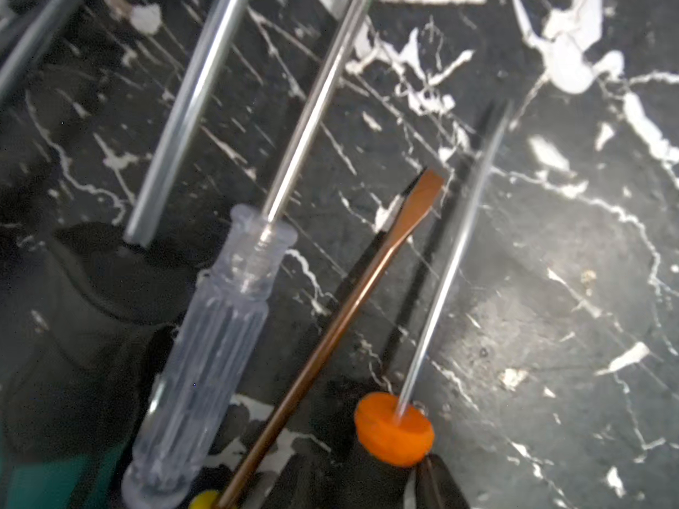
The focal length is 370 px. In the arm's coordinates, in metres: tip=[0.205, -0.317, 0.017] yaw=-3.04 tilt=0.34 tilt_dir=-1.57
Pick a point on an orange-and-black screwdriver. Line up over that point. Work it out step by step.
Orange-and-black screwdriver: pixel (395, 428)
Where the gripper would land: (367, 455)
Error right in the picture: about 0.007 m
Error up in the picture: about 0.015 m
Picture right, in the arm's axes = (cos(yaw), sin(yaw)) = (cos(-3.04), sin(-3.04)) = (-0.995, -0.101)
Picture up, in the arm's axes = (-sin(yaw), cos(yaw)) = (0.101, -0.995)
Move = error right * picture right + error up * picture up = 0.007 * (-0.995, -0.101) + 0.015 * (0.101, -0.995) = (-0.005, -0.016) m
Goal = tip + move = (0.205, -0.317) + (-0.005, -0.016) = (0.200, -0.333) m
Distance to move = sqrt((-0.005)^2 + (-0.016)^2) = 0.017 m
Lined up to begin with (within 0.02 m)? 0.017 < 0.02, so yes
